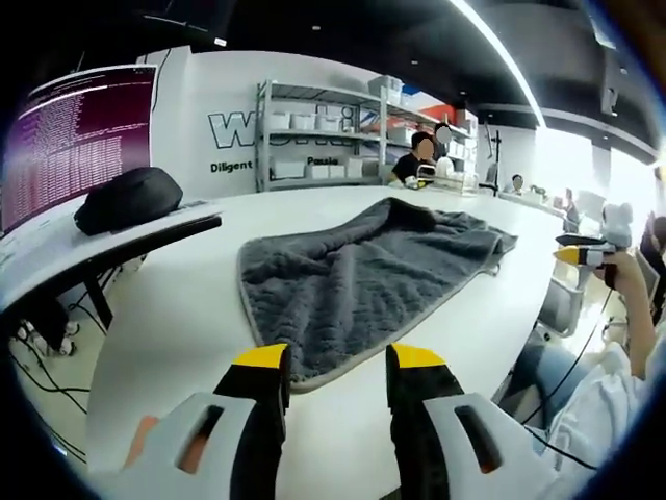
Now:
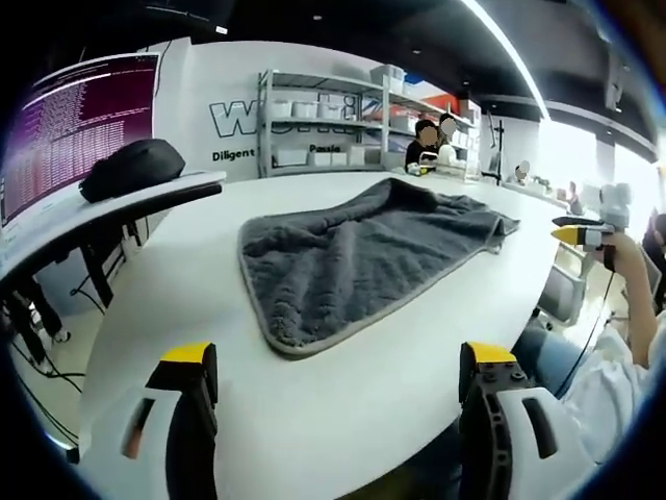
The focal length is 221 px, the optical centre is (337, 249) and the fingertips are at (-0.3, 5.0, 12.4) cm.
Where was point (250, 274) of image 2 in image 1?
[250, 304]
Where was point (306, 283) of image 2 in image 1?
[307, 316]
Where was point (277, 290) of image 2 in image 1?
[278, 323]
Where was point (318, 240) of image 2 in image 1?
[318, 266]
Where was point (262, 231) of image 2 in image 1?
[262, 256]
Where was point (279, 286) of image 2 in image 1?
[280, 319]
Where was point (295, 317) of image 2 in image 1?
[297, 352]
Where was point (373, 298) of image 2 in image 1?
[372, 331]
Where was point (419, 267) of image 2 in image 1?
[419, 294]
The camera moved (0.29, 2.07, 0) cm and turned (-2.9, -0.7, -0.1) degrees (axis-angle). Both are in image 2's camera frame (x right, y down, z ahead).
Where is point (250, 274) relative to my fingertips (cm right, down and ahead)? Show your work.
Same point in image 1: (250, 304)
Lens distortion: too large to triangulate
Depth ≈ 22.8 cm
Right of the camera ≈ -9.6 cm
Down from the camera ≈ 2.7 cm
Offset = (right, down, depth) - fingertips = (-9.6, 2.7, 22.8) - (-0.3, 5.0, 12.4) = (-9.3, -2.3, 10.4) cm
Is that point where the fingertips would close? no
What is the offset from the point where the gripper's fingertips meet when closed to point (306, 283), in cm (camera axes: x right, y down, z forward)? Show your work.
Same point in image 1: (307, 316)
Lens distortion: too large to triangulate
Depth ≈ 21.2 cm
Right of the camera = (x - centre x) · depth / focal length = (306 - 337) · 21.2 / 221 = -3.0 cm
Down from the camera = (y - centre y) · depth / focal length = (283 - 249) · 21.2 / 221 = 3.3 cm
Offset = (right, down, depth) - fingertips = (-3.0, 3.3, 21.2) - (-0.3, 5.0, 12.4) = (-2.7, -1.7, 8.8) cm
Is that point where the fingertips would close? no
